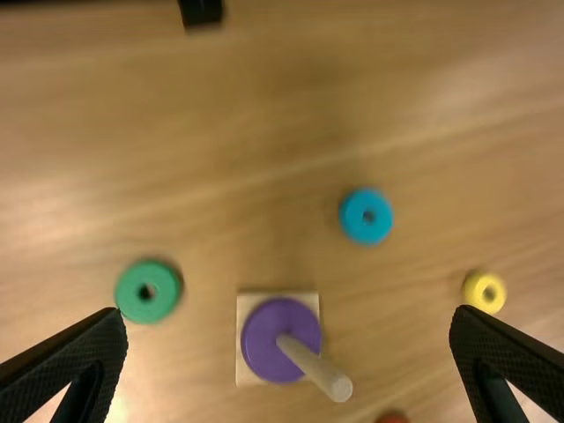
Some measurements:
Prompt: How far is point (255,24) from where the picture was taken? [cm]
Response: That's 42.0 cm.

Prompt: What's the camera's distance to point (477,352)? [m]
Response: Looks like 0.070 m.

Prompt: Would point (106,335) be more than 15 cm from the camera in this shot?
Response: No

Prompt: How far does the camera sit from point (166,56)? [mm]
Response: I'd estimate 385 mm.

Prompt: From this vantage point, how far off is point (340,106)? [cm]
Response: Estimated at 42.7 cm.

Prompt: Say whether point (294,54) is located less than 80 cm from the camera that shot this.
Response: Yes

